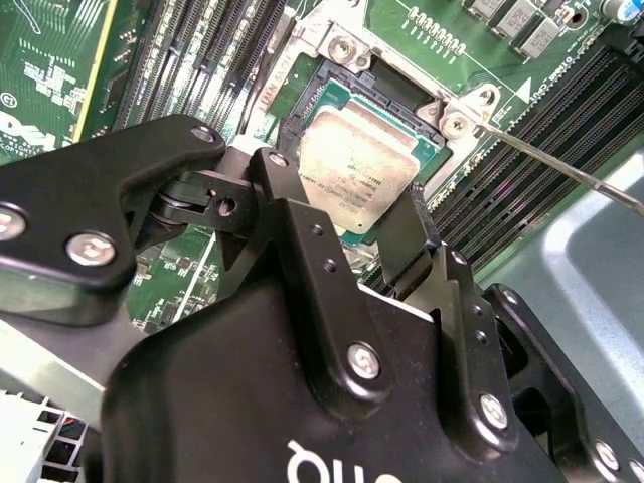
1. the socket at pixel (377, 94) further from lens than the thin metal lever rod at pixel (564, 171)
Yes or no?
Yes
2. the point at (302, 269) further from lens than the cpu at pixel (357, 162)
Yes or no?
No
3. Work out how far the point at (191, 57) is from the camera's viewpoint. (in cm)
Close to 12.6 cm.
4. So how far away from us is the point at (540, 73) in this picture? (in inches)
5.2 in or so.
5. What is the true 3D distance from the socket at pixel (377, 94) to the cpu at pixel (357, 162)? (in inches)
0.9 in or so.
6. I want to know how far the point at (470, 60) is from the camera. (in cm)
I'd estimate 12.9 cm.
